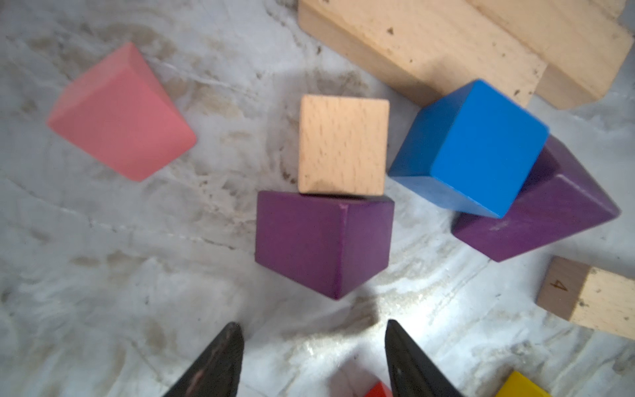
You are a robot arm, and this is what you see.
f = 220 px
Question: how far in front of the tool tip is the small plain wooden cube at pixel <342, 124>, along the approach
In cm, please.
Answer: 1.2 centimeters

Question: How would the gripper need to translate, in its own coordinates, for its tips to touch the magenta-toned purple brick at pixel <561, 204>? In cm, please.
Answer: Right: 8.0 centimeters, then up: 5.6 centimeters, then forward: 0.2 centimeters

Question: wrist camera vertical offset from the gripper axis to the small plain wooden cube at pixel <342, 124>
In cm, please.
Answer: Up: 7.7 centimeters

